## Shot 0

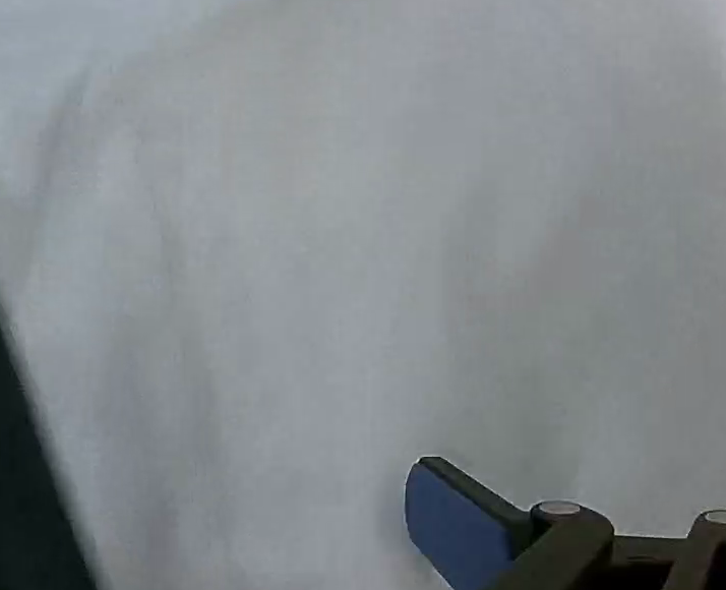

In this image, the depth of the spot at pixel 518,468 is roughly 0.21 metres.
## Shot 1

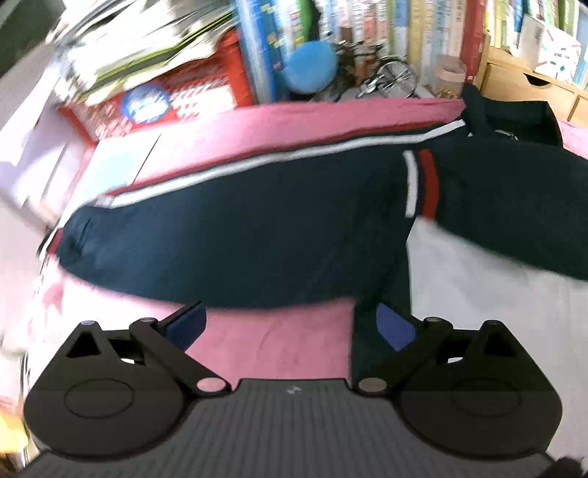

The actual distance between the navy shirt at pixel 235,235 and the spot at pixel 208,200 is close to 0.06 metres.
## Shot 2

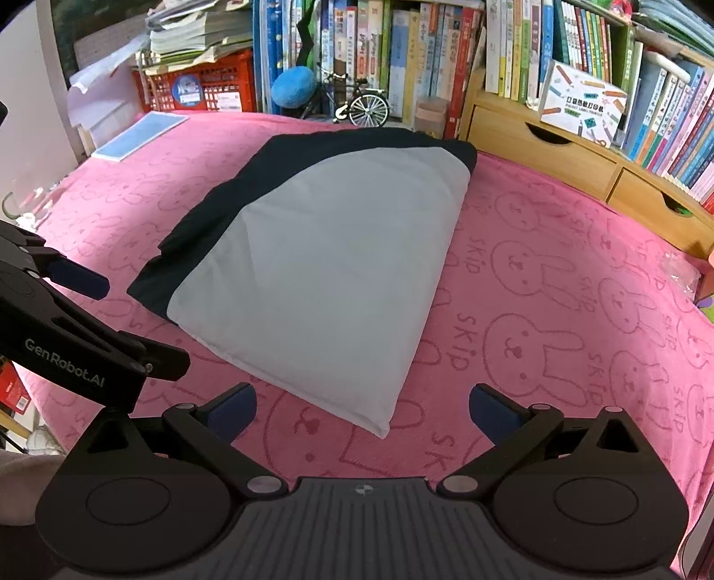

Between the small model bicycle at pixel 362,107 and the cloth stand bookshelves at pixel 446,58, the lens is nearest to the cloth stand bookshelves.
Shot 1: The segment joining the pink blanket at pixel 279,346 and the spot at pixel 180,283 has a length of 0.11 metres.
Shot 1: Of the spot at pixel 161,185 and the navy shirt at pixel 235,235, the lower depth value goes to the navy shirt at pixel 235,235.
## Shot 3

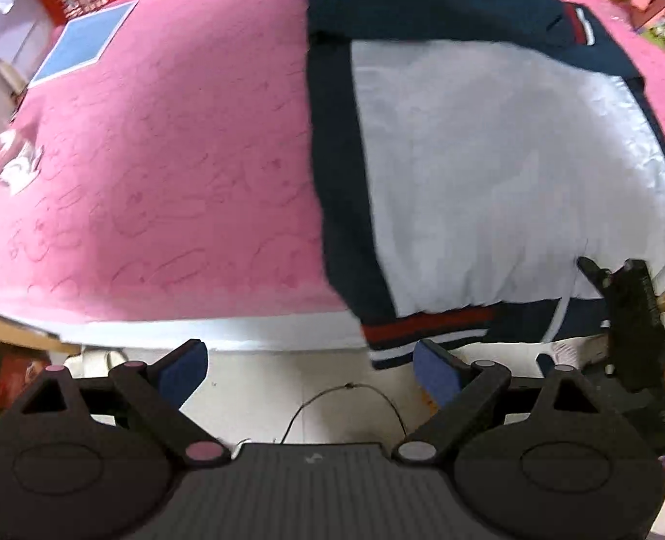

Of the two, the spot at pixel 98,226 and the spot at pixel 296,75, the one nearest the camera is the spot at pixel 98,226.
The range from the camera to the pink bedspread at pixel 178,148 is 0.28 metres.
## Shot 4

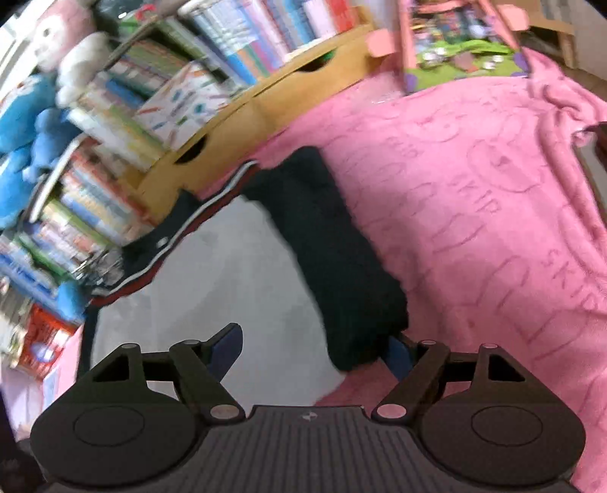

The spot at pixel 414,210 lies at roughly 0.20 metres from the camera.
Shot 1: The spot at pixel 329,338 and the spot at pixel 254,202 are 0.15 metres apart.
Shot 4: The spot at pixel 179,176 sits 0.40 metres from the camera.
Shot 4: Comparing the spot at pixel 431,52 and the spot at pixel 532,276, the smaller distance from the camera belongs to the spot at pixel 532,276.
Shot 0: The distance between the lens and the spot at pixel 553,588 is 0.08 metres.
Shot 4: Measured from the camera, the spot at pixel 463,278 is 0.16 metres away.
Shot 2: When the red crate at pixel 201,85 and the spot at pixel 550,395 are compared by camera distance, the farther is the red crate at pixel 201,85.
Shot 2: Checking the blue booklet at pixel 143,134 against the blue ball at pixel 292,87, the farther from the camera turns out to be the blue booklet.
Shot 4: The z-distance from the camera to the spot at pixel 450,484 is 0.03 metres.
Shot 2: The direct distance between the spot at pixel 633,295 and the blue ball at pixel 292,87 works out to 0.53 metres.
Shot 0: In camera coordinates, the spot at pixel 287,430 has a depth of 0.19 metres.
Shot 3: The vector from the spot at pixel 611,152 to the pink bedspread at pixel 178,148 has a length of 0.41 metres.
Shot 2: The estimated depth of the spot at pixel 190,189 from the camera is 0.36 metres.
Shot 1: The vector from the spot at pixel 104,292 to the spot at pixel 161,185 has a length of 0.15 metres.
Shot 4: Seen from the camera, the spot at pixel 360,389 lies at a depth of 0.15 metres.
